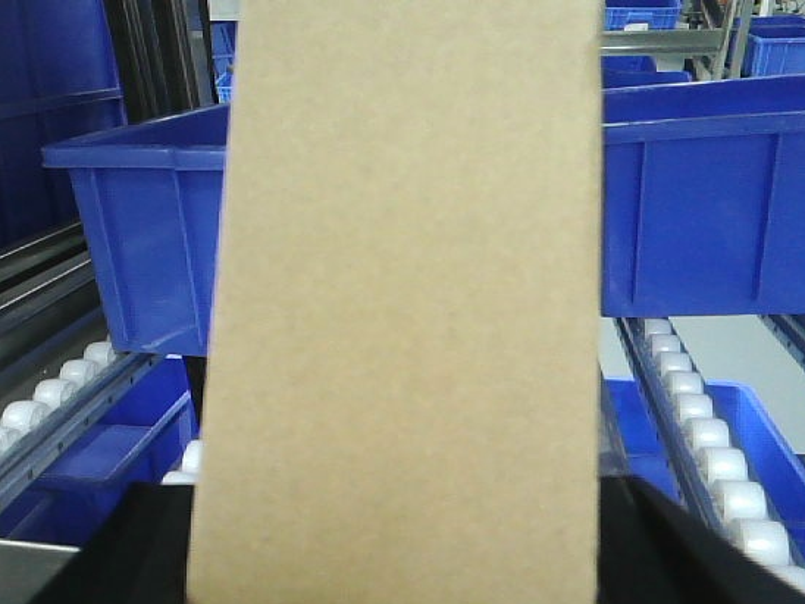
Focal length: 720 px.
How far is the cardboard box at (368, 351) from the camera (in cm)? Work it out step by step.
Physical span ≈ 4.4 cm
Endpoints: (211, 350), (597, 354)
Apparent span = √((597 − 211)² + (354 − 350)²) = 386 px
Distance from the camera = focal length × physical span ÷ apparent span = 720 × 4.4 ÷ 386 = 8.2 cm
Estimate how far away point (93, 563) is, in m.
0.08
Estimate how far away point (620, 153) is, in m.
0.57
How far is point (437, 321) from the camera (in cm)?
8.4
